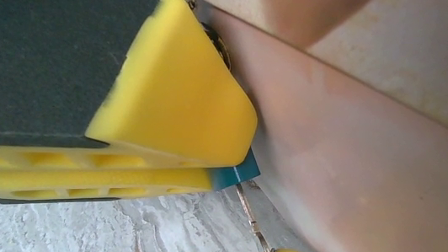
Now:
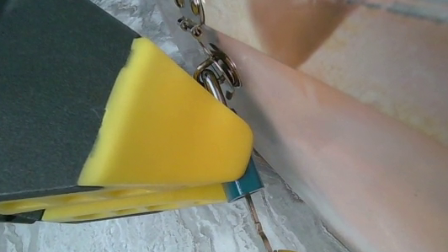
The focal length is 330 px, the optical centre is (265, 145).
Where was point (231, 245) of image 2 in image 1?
[180, 232]
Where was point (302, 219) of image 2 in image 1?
[260, 206]
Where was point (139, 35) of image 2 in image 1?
moved
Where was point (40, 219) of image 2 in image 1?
out of view
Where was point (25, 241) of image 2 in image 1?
out of view
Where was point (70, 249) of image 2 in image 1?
out of view
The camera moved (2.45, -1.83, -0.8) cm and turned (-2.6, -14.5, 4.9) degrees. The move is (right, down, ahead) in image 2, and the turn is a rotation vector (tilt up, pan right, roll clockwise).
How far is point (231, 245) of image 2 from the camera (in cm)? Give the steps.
Same point in image 1: (180, 232)
Lens distortion: small
With the camera's turn undone = (180, 232) rotated by (2.6, 14.5, -4.9) degrees = (272, 217)
Disparity in x = 272 - 231 = 41 px
Pixels from centre = 272 - 265 = 7 px
Depth = (focal length × move right - pixels from centre × move ahead) / disparity = (330 × 2.45 - 7 × (-0.8)) / 41 = (808.5 - (-5.6)) / 41 = 814.1 / 41 = 19.9 cm
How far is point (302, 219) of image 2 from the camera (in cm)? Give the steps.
Same point in image 1: (260, 206)
Lens distortion: small
With the camera's turn undone = (260, 206) rotated by (2.6, 14.5, -4.9) degrees = (349, 189)
Disparity in x = 349 - 302 = 47 px
Pixels from centre = 349 - 265 = 84 px
Depth = (focal length × move right - pixels from centre × move ahead) / disparity = (330 × 2.45 - 84 × (-0.8)) / 47 = (808.5 - (-67.2)) / 47 = 875.7 / 47 = 18.6 cm
